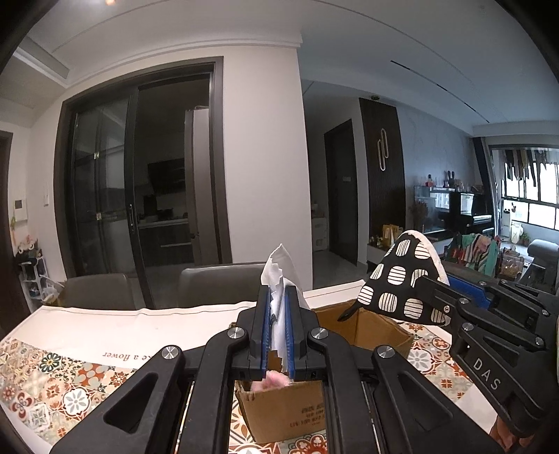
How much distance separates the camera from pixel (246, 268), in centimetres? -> That's 72.9 centimetres.
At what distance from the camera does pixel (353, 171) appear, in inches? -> Approximately 108.7 inches.
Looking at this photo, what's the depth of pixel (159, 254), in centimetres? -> Around 308.2 centimetres.
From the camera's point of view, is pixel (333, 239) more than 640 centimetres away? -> Nope.
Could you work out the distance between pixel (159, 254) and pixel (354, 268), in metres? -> approx 2.976 metres
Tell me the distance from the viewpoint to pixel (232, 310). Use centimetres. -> Estimated at 62.5 centimetres.
